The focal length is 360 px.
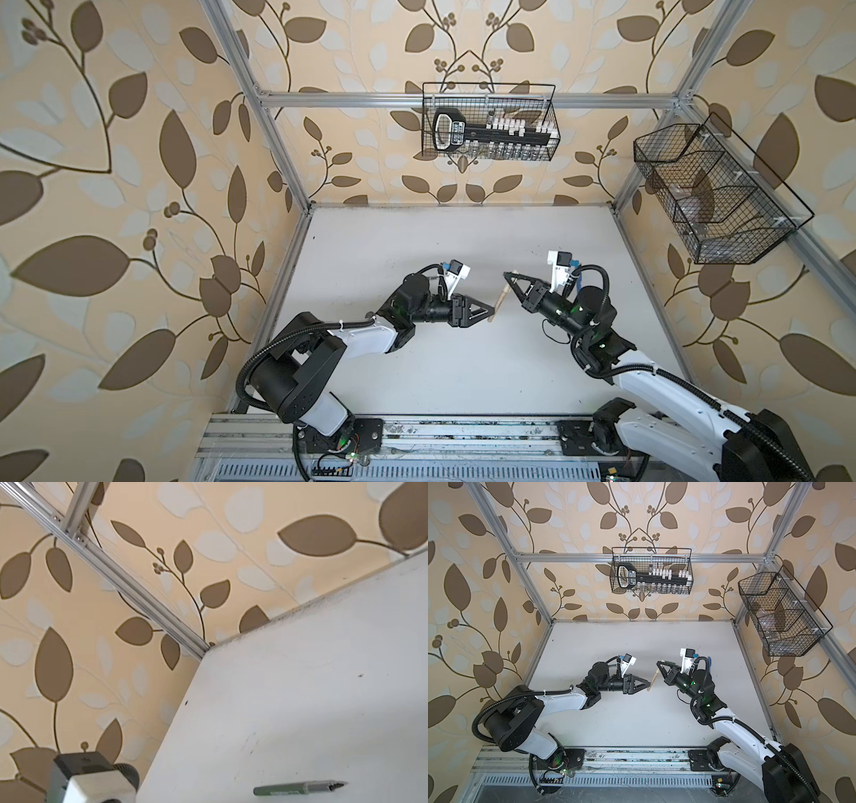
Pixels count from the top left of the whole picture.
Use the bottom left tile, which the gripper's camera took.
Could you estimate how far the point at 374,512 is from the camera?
1.766ft

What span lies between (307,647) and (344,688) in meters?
0.128

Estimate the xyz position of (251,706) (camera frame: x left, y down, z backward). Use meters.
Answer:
(-0.059, 0.102, -0.582)

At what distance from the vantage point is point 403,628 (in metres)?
0.448

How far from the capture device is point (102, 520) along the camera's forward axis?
2.527 feet

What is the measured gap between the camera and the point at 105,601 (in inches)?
33.67

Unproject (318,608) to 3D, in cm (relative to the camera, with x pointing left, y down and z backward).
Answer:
(-16.6, -4.6, -61.7)

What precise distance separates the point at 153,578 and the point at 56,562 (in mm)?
225

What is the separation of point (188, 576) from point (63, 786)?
647 millimetres

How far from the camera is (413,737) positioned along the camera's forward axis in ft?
1.129

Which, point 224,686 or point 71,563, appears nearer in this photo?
point 224,686

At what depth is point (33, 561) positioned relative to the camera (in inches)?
30.58

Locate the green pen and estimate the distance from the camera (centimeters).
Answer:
(298,789), 39.1 centimeters

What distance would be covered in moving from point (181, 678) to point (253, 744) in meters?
0.436

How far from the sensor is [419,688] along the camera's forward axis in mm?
377

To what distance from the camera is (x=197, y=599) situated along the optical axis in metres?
0.828

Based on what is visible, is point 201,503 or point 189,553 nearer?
point 201,503

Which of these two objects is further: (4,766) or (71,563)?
(71,563)
